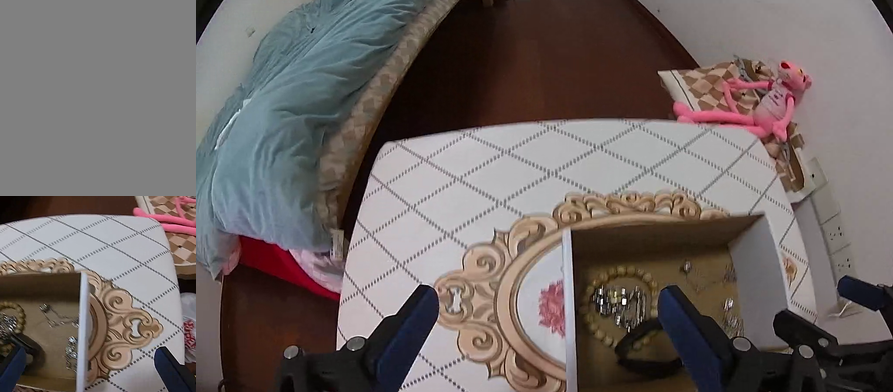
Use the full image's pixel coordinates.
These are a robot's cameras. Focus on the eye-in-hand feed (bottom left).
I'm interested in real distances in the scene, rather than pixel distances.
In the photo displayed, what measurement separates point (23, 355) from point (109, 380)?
0.423 ft

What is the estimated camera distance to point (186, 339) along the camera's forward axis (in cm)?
44.9

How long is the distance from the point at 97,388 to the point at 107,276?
157mm

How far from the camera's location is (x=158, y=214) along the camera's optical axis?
0.56 metres

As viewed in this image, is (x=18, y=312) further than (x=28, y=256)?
No

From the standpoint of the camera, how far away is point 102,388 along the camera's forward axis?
0.18 metres

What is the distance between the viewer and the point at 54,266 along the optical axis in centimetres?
24.4

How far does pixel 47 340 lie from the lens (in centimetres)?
20.1

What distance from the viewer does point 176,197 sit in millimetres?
575

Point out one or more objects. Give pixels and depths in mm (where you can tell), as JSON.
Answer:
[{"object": "silver chain", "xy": [4, 325]}, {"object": "white patterned table", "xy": [91, 243], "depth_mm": 259}, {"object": "black band", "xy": [36, 349]}, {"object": "beaded bracelet", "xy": [5, 305]}, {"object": "open cardboard box", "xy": [82, 334], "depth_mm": 137}]

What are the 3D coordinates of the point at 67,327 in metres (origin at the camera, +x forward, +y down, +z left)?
(0.208, 0.044, 0.041)

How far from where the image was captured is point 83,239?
26.2 centimetres

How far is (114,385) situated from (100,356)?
44 mm

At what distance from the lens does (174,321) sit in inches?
8.23

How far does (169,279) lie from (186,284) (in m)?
0.51

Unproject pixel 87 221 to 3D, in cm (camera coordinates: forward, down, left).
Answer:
(27.8, -13.6, 1.8)

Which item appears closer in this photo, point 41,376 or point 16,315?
point 41,376

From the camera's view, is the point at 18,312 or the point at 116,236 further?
the point at 116,236
